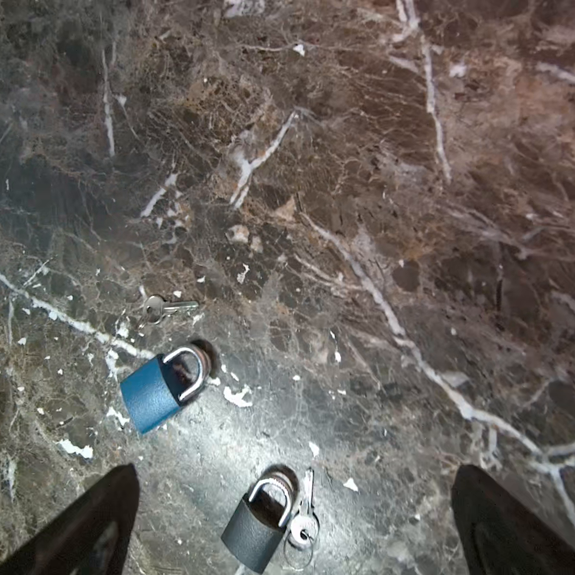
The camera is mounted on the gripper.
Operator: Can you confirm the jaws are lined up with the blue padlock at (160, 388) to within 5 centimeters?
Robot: no
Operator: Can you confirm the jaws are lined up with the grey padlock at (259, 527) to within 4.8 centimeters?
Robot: no
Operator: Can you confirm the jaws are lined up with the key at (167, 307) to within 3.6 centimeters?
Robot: no
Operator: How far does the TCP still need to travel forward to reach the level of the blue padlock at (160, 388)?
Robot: Looking down the gripper's axis, the fingertips are behind the blue padlock at (160, 388) by 10.2 centimeters.
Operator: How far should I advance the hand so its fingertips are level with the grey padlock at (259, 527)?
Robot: The forward distance from the fingertips along the approach axis to the grey padlock at (259, 527) is 5.1 centimeters.
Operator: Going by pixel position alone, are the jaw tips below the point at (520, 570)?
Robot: No.
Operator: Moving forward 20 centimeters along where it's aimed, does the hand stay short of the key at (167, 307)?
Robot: no
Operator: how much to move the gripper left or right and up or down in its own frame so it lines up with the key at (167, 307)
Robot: The in-plane displacement from the gripper axis to the key at (167, 307) amounts to 8.5 centimeters to the left and 2.0 centimeters down.
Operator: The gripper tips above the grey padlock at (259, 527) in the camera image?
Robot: Yes.
